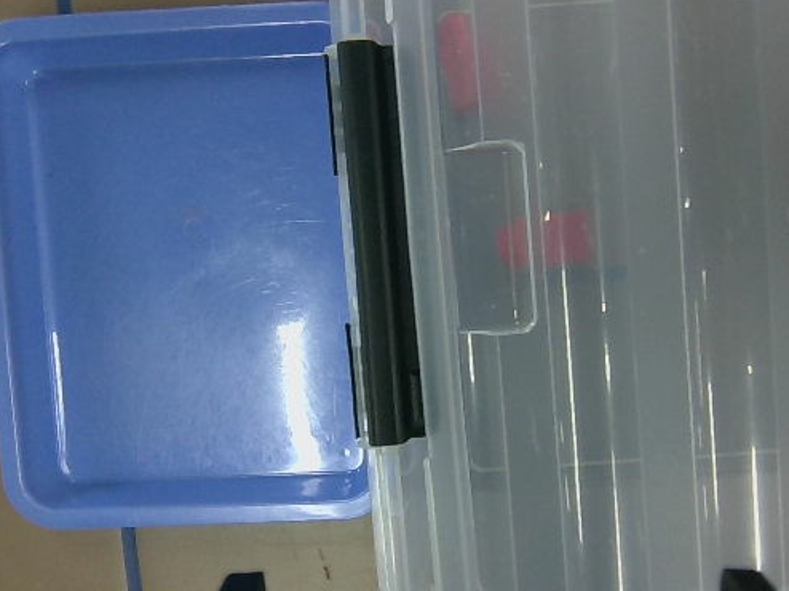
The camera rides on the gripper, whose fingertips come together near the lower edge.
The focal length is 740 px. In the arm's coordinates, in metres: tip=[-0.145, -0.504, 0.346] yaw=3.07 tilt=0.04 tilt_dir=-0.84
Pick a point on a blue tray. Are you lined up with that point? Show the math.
Blue tray: at (157, 182)
Going straight down, the gripper lands at: (472, 357)
Offset right in the picture ≈ -0.212 m
Offset up in the picture ≈ 0.121 m
Picture right, in the arm's axes = (cos(yaw), sin(yaw)) = (cos(3.07), sin(3.07)) = (-0.997, 0.072)
Picture up, in the arm's axes = (-sin(yaw), cos(yaw)) = (-0.072, -0.997)
Move = offset right · picture right + offset up · picture up = -0.212 · (-0.997, 0.072) + 0.121 · (-0.072, -0.997) = (0.203, -0.136) m
New position = tip + move = (-0.145, -0.504) + (0.203, -0.136) = (0.058, -0.640) m
Distance to move = √(0.203² + (-0.136)²) = 0.244 m
Lined up (within 0.02 m)? 0.244 ≥ 0.02, so no
